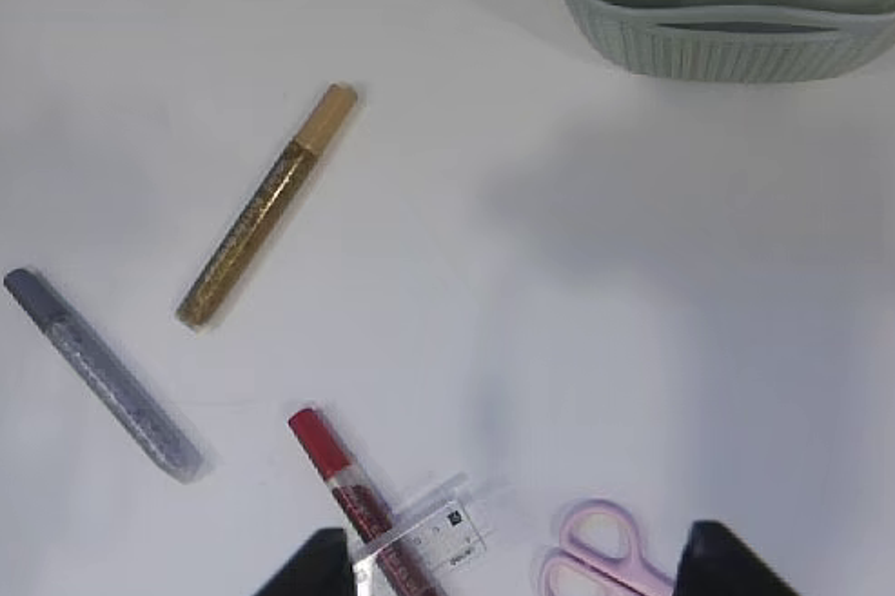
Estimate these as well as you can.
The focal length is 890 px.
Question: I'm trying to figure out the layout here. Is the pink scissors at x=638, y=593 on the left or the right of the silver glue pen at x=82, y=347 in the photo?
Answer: Right

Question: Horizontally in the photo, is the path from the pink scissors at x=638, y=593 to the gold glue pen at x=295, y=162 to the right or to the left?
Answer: Left

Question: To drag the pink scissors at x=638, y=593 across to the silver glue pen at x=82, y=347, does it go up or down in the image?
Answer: Up

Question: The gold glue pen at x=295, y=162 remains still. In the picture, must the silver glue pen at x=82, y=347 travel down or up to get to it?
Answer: Up

